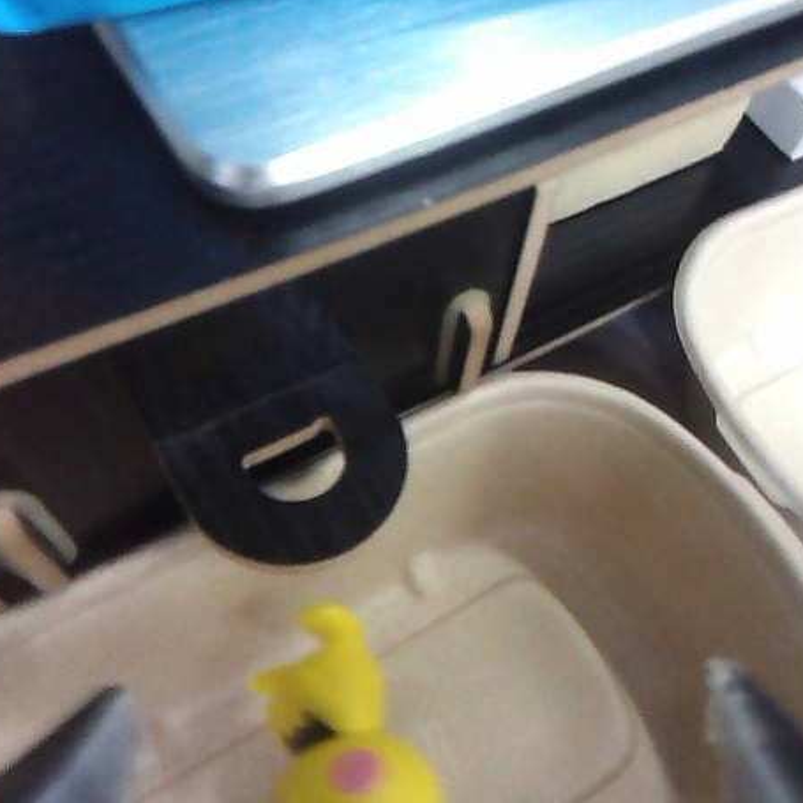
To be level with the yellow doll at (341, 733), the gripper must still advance 0.04 metres.
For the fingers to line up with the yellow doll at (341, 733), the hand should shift 0.02 metres left.
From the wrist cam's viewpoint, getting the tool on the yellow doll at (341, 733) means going down.
